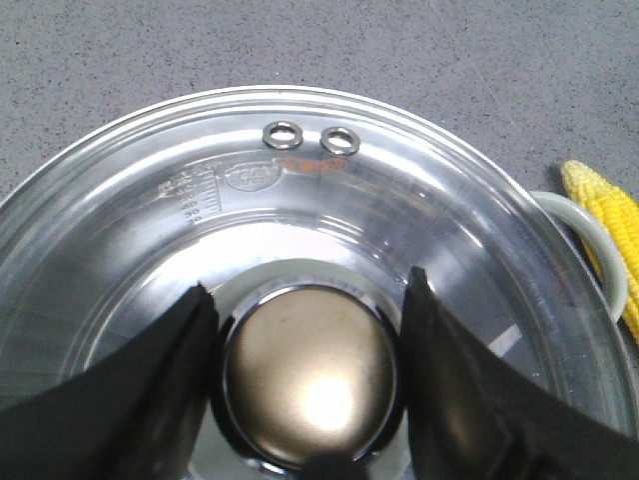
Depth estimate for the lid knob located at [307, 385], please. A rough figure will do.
10cm
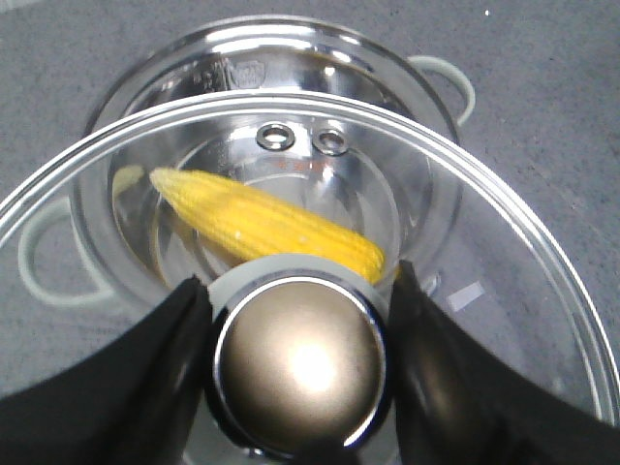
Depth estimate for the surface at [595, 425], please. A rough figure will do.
7cm
